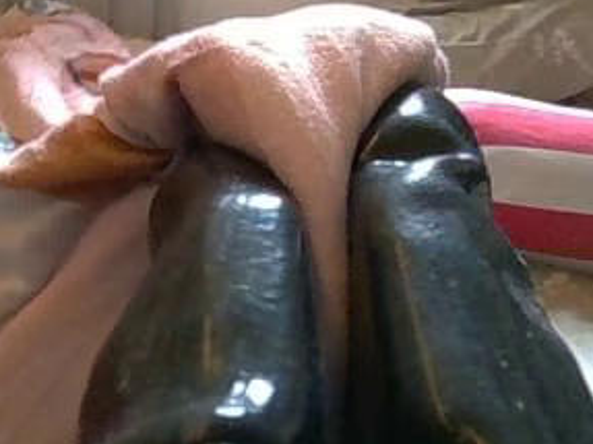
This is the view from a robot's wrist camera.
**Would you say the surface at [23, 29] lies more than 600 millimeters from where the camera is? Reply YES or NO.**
YES

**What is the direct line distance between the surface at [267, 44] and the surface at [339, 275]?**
It comes to 2.6 centimeters.

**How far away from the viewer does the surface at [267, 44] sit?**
Its depth is about 8.2 centimeters.

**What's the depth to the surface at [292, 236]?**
About 6.6 centimeters from the camera.

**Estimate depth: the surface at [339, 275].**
The surface at [339, 275] sits about 7.0 centimeters away.

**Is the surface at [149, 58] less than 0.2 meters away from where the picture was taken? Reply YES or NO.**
YES

